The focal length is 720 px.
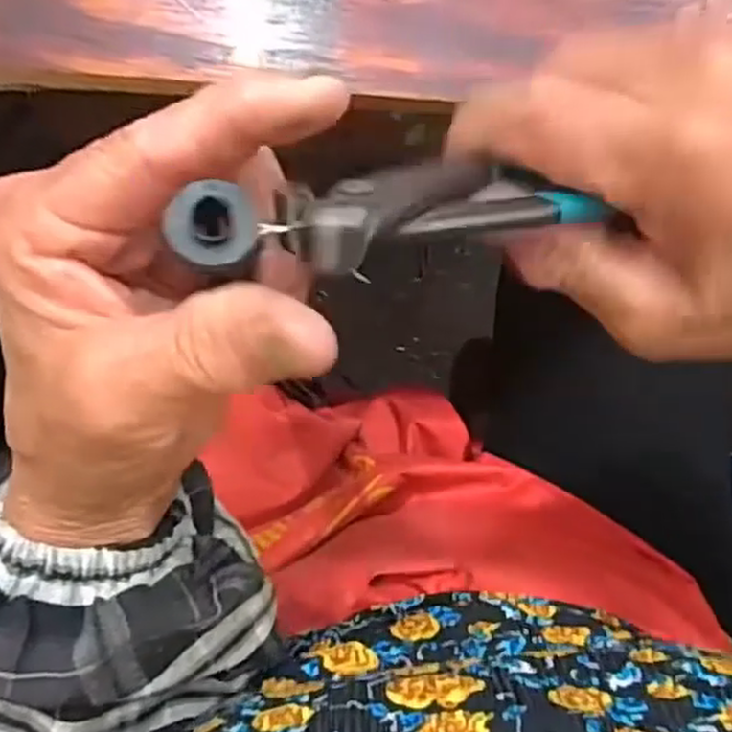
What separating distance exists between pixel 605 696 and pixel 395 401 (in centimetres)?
37.2

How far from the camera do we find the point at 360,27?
1.036 ft

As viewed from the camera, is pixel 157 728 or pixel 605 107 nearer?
pixel 605 107

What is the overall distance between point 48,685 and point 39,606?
22mm

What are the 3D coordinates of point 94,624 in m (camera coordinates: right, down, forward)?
(-0.078, 0.076, 0.218)

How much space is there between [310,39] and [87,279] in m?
0.191

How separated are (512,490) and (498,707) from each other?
22.6cm

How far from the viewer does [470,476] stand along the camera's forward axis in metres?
0.449

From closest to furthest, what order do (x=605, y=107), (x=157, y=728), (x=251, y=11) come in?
(x=605, y=107) < (x=157, y=728) < (x=251, y=11)

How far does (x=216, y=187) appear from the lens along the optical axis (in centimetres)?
15.2

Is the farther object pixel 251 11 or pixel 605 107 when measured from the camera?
pixel 251 11

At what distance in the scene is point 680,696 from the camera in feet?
0.715

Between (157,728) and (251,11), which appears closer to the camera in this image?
(157,728)

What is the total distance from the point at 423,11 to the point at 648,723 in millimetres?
289

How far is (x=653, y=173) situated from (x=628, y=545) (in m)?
0.306

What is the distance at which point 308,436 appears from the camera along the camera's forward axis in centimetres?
46.8

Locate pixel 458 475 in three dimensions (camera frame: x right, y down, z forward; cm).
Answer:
(6.0, 6.9, 44.9)

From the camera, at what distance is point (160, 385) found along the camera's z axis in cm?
16.1

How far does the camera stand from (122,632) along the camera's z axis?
0.716ft

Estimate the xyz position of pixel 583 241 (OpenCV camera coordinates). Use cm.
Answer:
(5.6, -3.1, 18.0)

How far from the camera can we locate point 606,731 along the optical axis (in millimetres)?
199

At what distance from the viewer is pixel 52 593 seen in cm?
22.1

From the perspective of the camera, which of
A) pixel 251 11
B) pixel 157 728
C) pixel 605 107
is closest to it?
pixel 605 107
